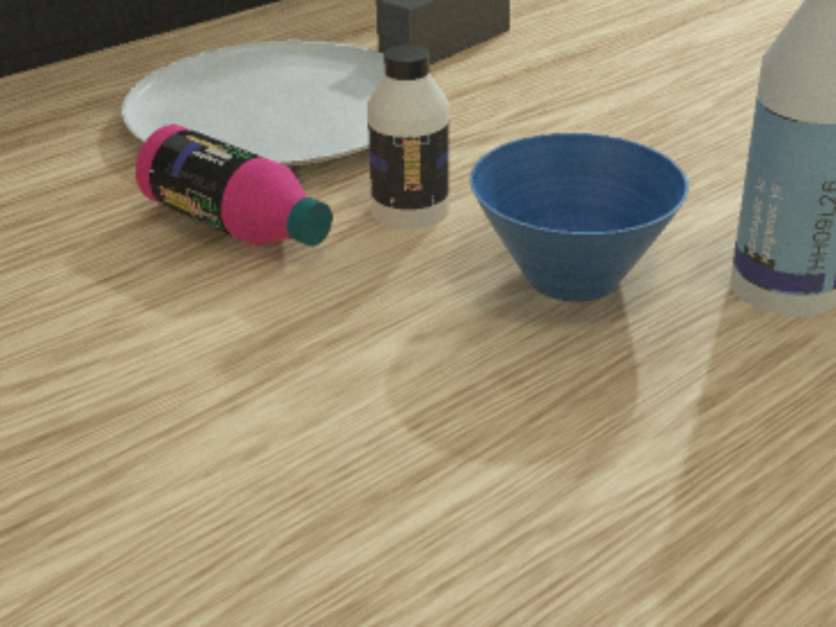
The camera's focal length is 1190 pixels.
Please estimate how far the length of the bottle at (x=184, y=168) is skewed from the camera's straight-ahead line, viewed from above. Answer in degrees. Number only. 50
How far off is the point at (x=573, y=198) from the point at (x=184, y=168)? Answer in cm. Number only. 26.1
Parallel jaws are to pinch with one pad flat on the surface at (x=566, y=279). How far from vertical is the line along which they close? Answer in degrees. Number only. 61
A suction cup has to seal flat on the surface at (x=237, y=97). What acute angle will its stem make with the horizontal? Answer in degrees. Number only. 90
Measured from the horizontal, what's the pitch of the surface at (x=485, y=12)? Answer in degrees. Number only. 90
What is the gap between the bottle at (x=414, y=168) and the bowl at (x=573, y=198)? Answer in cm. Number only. 4.6
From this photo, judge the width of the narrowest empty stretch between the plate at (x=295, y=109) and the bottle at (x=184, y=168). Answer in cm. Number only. 0.6
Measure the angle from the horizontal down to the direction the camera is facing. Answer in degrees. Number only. 34
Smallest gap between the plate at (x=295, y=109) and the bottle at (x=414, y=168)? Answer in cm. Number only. 4.8
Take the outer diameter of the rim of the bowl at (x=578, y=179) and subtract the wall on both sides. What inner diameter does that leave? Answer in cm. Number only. 13.0
